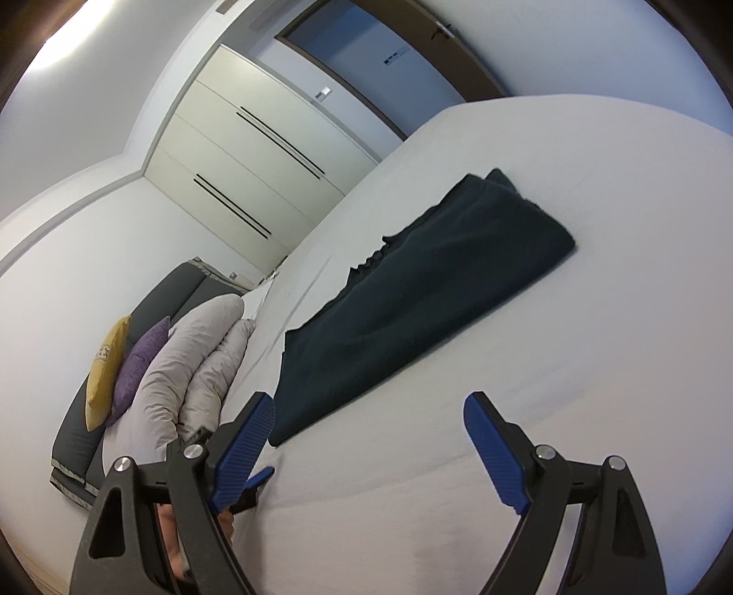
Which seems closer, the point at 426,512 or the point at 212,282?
the point at 426,512

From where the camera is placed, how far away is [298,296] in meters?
0.92

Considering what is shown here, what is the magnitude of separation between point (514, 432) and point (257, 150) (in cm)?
271.6

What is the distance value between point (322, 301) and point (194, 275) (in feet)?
6.00

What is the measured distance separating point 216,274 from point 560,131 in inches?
95.70

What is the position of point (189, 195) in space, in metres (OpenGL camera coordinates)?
(-1.797, 1.189, -2.248)

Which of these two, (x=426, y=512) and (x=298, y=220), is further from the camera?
(x=298, y=220)

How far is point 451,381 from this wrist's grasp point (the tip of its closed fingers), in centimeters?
12.7

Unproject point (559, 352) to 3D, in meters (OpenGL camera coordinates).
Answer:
(0.138, -0.028, -0.167)

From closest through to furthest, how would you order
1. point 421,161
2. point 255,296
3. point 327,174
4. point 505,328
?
point 505,328
point 421,161
point 255,296
point 327,174

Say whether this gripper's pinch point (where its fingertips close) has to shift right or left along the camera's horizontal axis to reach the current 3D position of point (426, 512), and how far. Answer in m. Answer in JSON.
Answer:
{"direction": "right", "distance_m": 0.041}

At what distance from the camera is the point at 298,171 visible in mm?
2250

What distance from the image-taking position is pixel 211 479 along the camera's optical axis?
0.204ft

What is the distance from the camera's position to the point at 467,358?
0.768ft

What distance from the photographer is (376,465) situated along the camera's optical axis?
23.2 centimetres

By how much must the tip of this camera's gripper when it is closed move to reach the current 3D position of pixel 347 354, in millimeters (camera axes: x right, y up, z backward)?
(-28, -19, -248)

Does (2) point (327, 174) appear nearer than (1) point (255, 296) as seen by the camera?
No

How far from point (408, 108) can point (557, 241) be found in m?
3.45

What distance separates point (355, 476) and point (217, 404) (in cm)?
79.9

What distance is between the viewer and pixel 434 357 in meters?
0.27

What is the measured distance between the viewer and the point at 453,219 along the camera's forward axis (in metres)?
0.34

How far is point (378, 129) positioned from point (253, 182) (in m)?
1.35

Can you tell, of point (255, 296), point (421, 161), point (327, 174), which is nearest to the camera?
point (421, 161)

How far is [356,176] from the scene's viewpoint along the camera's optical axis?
2.33m

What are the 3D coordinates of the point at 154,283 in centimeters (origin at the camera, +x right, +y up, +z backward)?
(-170.3, 23.4, -176.9)

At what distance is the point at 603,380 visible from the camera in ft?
0.42

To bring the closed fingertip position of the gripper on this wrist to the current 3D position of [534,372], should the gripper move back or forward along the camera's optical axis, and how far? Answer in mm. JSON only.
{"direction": "forward", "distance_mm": 46}
